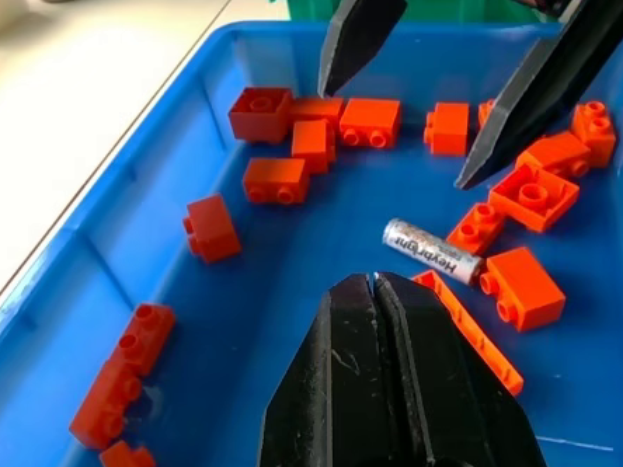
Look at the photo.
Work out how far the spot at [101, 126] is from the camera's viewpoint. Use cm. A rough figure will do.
approximately 37 centimeters
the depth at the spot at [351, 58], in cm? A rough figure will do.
approximately 22 centimeters
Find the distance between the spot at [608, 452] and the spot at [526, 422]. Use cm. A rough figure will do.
approximately 14 centimeters
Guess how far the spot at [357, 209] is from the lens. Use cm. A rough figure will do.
approximately 28 centimeters
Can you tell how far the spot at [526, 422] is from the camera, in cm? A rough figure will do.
approximately 6 centimeters
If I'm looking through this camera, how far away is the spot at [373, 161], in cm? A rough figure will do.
approximately 30 centimeters
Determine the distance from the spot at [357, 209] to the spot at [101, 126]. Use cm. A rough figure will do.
approximately 19 centimeters
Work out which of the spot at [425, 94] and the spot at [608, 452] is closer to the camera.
the spot at [608, 452]
